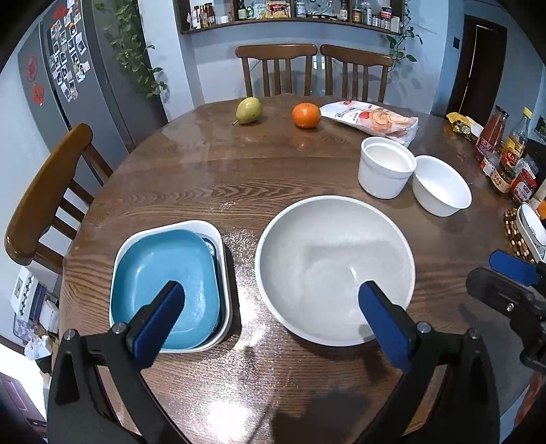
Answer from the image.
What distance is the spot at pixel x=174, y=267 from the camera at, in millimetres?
Approximately 214mm
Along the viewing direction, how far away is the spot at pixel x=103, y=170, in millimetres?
Approximately 454mm
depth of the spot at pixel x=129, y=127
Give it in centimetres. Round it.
Approximately 89cm
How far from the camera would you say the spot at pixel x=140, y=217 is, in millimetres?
Approximately 286mm
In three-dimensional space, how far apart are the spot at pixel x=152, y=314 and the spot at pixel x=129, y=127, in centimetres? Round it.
Approximately 127cm
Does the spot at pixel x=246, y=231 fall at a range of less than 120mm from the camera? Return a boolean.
False
